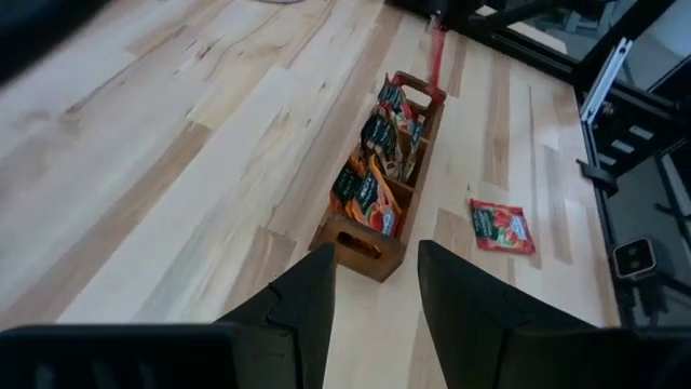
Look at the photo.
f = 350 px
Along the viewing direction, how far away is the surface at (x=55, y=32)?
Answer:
Around 39.2 centimetres.
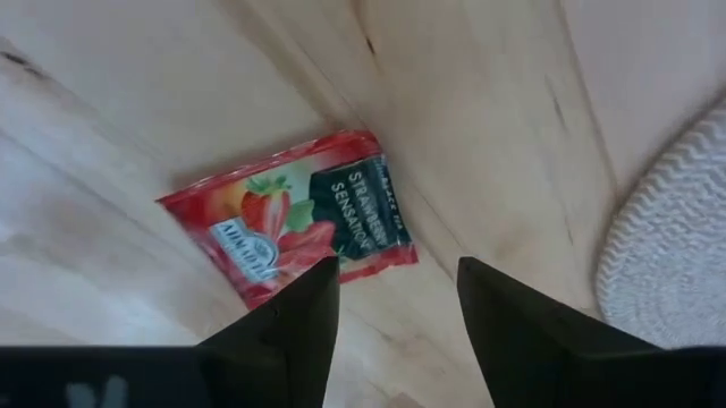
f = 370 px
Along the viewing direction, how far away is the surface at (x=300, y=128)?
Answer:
Around 11.6 centimetres.
